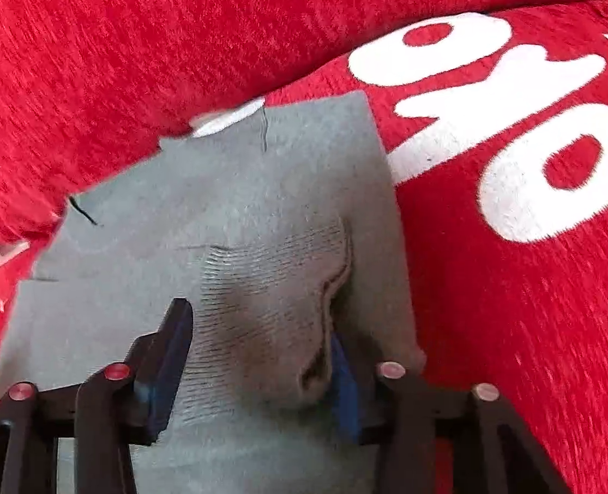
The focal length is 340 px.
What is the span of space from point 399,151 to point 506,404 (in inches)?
5.18

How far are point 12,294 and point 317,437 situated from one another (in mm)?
501

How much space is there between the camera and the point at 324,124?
7.28 inches

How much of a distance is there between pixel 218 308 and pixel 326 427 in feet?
0.233

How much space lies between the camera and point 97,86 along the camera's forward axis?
0.659 ft

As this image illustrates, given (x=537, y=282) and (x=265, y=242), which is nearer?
(x=537, y=282)

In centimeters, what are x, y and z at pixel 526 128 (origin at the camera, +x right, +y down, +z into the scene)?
(11.6, -5.6, 13.7)

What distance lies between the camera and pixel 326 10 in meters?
0.181

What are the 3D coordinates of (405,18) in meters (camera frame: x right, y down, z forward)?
(0.078, -0.157, 0.190)

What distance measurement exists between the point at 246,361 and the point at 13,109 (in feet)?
0.978

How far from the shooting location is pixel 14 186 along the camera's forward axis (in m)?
0.269

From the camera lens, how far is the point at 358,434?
2.75 inches

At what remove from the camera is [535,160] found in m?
0.128

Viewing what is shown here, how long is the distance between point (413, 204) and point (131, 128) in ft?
0.753

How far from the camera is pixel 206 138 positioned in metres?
0.241

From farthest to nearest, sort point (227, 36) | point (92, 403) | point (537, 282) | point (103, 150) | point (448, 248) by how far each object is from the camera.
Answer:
point (103, 150)
point (227, 36)
point (448, 248)
point (537, 282)
point (92, 403)

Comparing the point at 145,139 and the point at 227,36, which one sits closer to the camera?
the point at 227,36

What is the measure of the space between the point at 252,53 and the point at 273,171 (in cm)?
9.7

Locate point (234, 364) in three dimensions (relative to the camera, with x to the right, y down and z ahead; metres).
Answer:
(-0.026, 0.047, 0.126)

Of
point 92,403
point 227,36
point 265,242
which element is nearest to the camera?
point 92,403

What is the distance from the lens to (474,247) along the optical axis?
4.94 inches

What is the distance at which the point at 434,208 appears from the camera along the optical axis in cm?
14.2

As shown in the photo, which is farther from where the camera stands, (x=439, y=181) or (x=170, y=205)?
(x=170, y=205)
